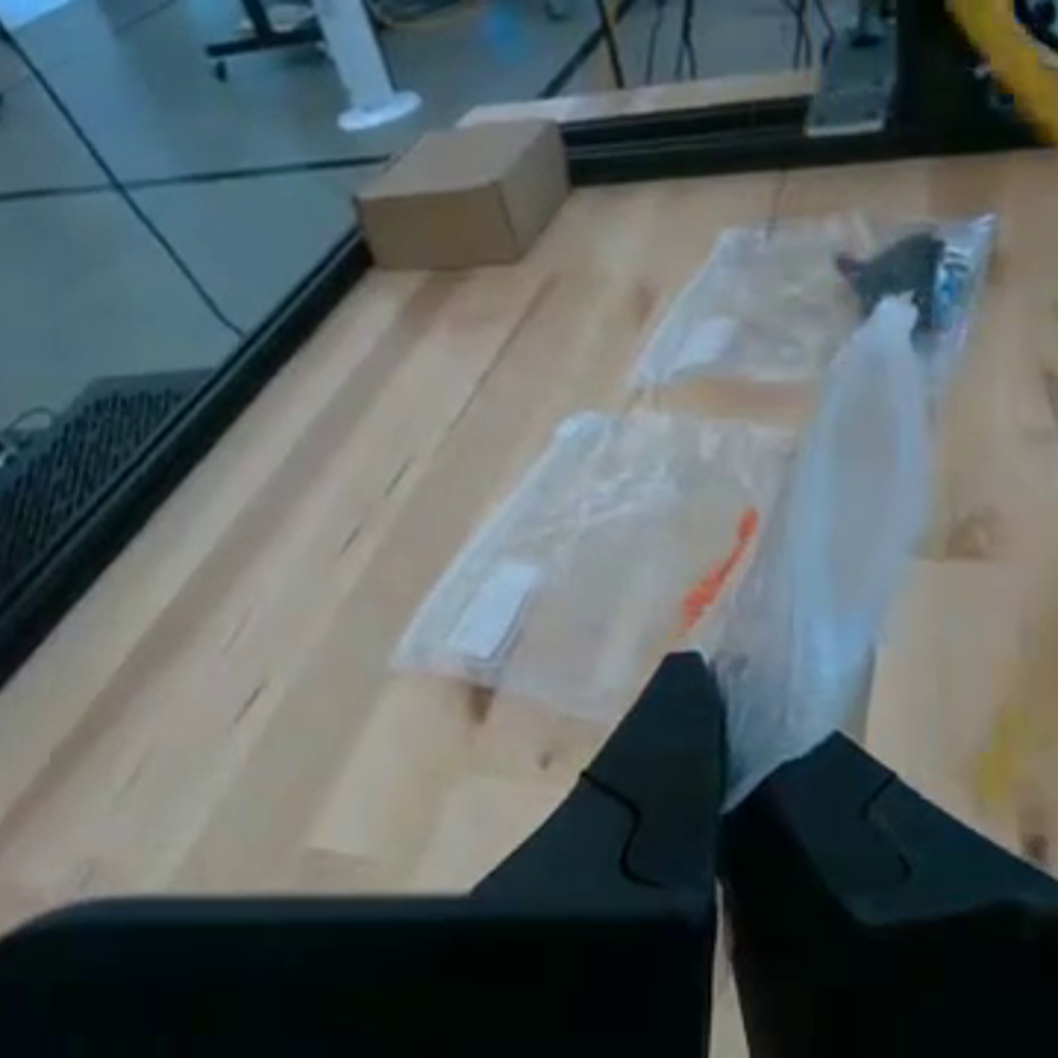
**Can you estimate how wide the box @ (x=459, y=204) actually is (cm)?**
For the box @ (x=459, y=204), the width is 13.6cm.

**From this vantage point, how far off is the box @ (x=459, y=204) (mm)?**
The distance between the lens and the box @ (x=459, y=204) is 583mm.

